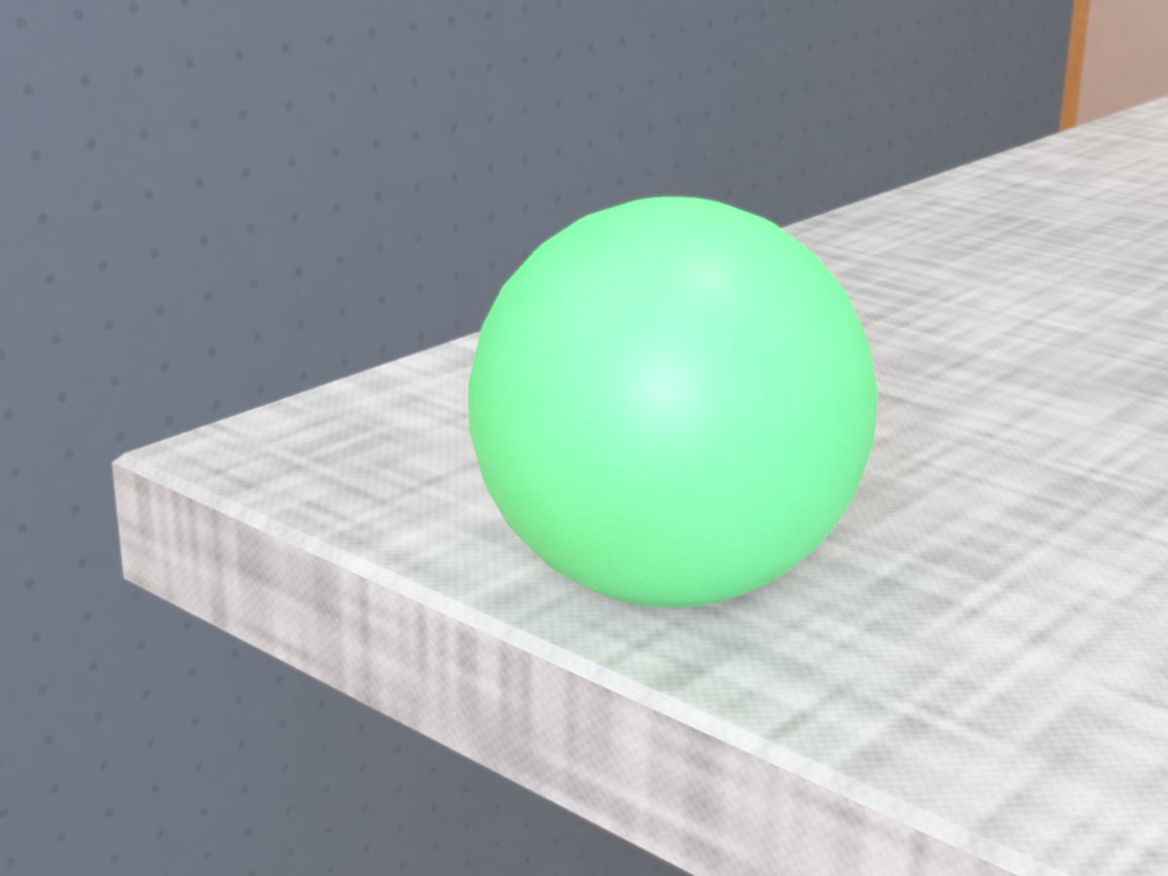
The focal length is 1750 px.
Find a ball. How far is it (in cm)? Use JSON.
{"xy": [673, 402], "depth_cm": 25.3}
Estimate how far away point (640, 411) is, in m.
0.25
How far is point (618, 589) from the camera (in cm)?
27.4
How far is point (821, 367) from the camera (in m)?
0.26
